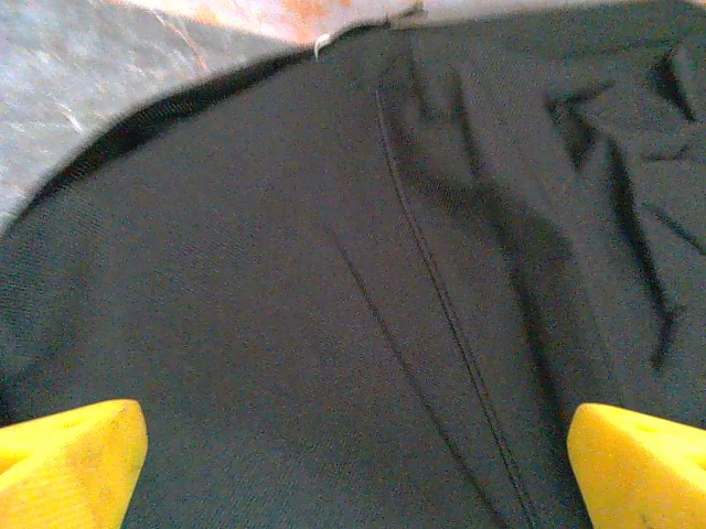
Query: Roughly how far is the surface at (195, 60) from the surface at (488, 315) in the actual scene, in millimeters? Use a full sentence.
Result: Measured point to point, the surface at (195, 60) and the surface at (488, 315) are 266 millimetres apart.
Query: Give me the depth of the surface at (464, 313). Measure in millimeters. Use a full sentence.
Result: Measured from the camera, the surface at (464, 313) is 160 millimetres away.
Query: In this photo, does the surface at (483, 290) lie less than 70 millimetres from the point the shot was taken from? (yes/no)
Result: No
Query: Estimate depth: the surface at (397, 505). Measure in millimeters. Use a full sentence.
Result: From the viewpoint of this photo, the surface at (397, 505) is 139 millimetres away.
Query: What's the camera's distance to the surface at (558, 434), in millimeters? Use a full sentence.
Result: The surface at (558, 434) has a depth from the camera of 150 millimetres.
Query: Estimate the distance between the camera and the surface at (553, 459). Measure in millimeters. Use a full sentence.
Result: The depth of the surface at (553, 459) is 148 millimetres.
